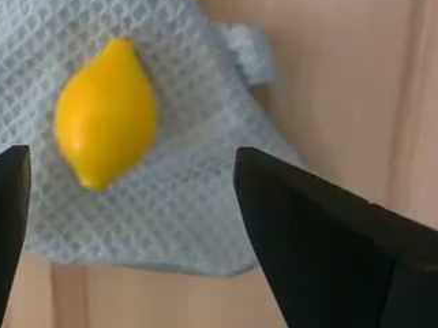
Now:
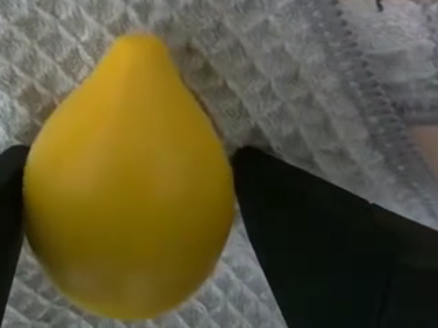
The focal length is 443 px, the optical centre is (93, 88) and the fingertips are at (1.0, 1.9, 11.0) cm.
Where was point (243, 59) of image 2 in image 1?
[172, 52]
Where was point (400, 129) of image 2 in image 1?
[245, 89]
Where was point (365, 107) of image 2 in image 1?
[226, 76]
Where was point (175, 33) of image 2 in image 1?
[140, 35]
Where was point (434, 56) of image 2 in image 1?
[253, 50]
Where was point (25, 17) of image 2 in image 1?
[72, 22]
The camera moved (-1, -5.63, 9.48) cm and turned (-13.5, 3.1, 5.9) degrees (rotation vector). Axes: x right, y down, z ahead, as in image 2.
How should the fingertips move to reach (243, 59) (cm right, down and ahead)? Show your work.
Same point in image 1: (172, 52)
Lens distortion: small
Without the rotation = (172, 52) rotated by (13.5, -3.1, -5.9) degrees = (141, -63)
Parallax in y = -63 - 59 = -122 px
Pixels from centre = -63 - 88 = -151 px
Depth = (focal length * move down - pixels from centre * move ahead) / parallax = (443 * (-5.63) - (-151) * 9.48) / (-122) = (-2494.09 - (-1431.48)) / (-122) = -1062.61 / (-122) = 8.7 cm
Right of the camera = (x - centre x) * depth / focal length = (243 - 93) * 8.7 / 443 = 2.9 cm
Down from the camera = (y - centre y) * depth / focal length = (59 - 88) * 8.7 / 443 = -0.6 cm
From the fingertips = (right, down, depth) - fingertips = (2.9, -0.6, 8.7) - (1.0, 1.9, 11.0) = (1.9, -2.5, -2.3) cm
Between the fingers? no
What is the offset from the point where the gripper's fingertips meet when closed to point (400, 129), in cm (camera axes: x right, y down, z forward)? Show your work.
Same point in image 1: (245, 89)
Lens distortion: small
Without the rotation = (245, 89) rotated by (13.5, -3.1, -5.9) degrees = (217, -31)
Parallax in x = 217 - 400 = -183 px
Pixels from centre = 217 - 93 = 124 px
Depth = (focal length * move right - pixels from centre * move ahead) / parallax = (443 * (-1) - 124 * 9.48) / (-183) = (-443 - 1175.52) / (-183) = -1618.52 / (-183) = 8.8 cm
Right of the camera = (x - centre x) * depth / focal length = (400 - 93) * 8.8 / 443 = 6.1 cm
Down from the camera = (y - centre y) * depth / focal length = (129 - 88) * 8.8 / 443 = 0.8 cm
From the fingertips = (right, down, depth) - fingertips = (6.1, 0.8, 8.8) - (1.0, 1.9, 11.0) = (5.1, -1.1, -2.2) cm
Between the fingers? no
